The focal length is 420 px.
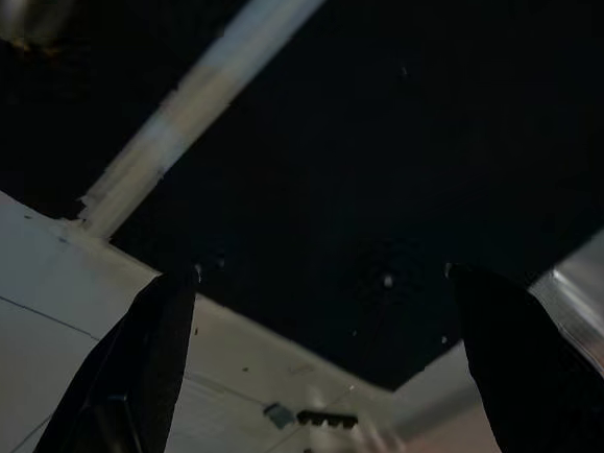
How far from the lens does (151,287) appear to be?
3.58 inches

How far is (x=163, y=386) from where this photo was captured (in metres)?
0.080

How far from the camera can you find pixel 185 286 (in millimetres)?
95

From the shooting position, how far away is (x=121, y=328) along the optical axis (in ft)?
0.252

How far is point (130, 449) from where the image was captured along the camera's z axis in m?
0.068
